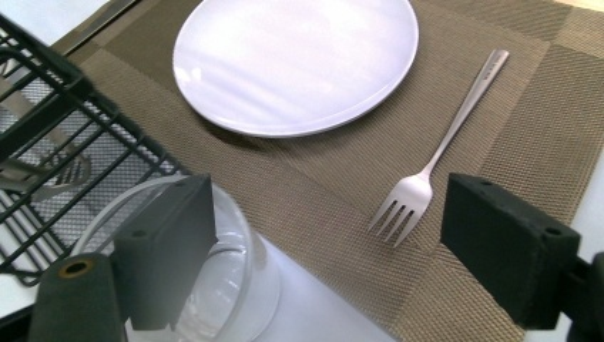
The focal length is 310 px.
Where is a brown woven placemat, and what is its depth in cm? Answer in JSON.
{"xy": [309, 184], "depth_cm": 21.3}
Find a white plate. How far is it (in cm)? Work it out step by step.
Pixel: (288, 64)
Opposite edges: (174, 69), (408, 69)
Apparent size = 408 - 174 = 234 px
Physical size: about 18.4 cm
Distance from the camera = focal length * physical size / apparent size = 310 * 18.4 / 234 = 24.4 cm
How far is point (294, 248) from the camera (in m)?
0.194
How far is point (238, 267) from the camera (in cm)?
19.1
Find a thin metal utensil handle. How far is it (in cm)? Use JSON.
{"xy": [497, 57], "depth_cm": 24.0}
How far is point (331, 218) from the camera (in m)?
0.200
